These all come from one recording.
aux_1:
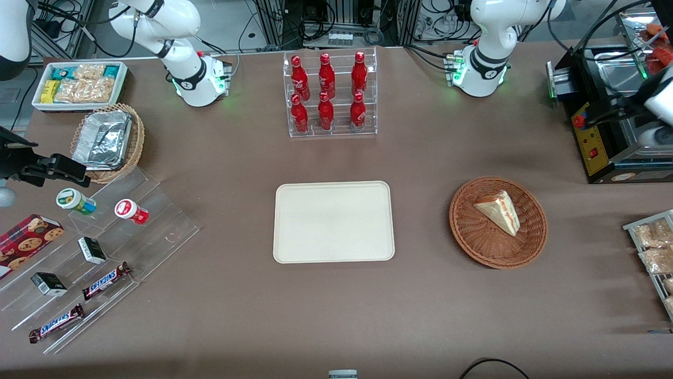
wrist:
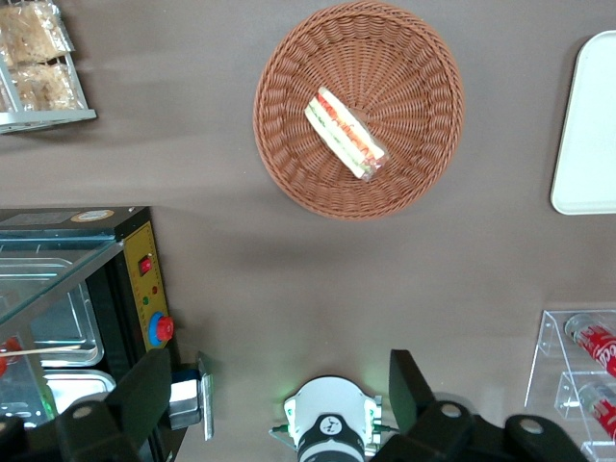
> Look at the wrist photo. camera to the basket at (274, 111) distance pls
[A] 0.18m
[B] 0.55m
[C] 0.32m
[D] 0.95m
B
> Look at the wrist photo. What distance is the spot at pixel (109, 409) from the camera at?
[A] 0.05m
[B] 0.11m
B
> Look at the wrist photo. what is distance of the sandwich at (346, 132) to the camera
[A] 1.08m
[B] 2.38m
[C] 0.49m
C
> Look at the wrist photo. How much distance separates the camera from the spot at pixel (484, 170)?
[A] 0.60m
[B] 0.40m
A
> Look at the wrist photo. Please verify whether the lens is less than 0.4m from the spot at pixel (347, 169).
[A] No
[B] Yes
A
